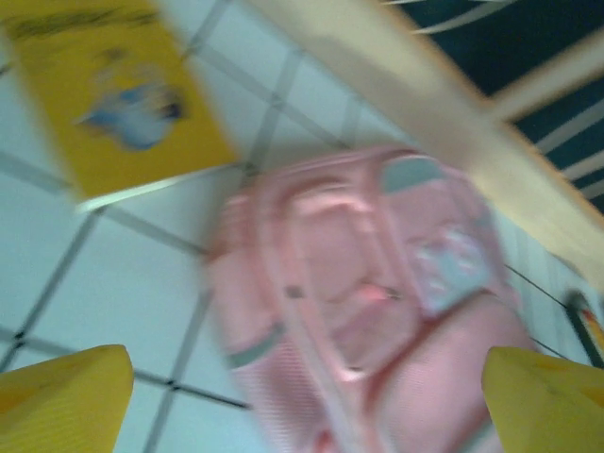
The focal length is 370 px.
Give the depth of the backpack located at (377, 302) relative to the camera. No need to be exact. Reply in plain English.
I'd say 34 centimetres.
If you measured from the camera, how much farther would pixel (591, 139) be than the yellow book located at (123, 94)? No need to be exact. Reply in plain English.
About 18 centimetres.
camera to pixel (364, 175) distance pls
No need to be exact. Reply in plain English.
Close to 38 centimetres.
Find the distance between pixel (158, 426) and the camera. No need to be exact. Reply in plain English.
Maybe 25 centimetres.
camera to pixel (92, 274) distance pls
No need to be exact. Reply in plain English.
Around 26 centimetres.
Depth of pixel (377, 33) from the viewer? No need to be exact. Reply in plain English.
43 centimetres or so.
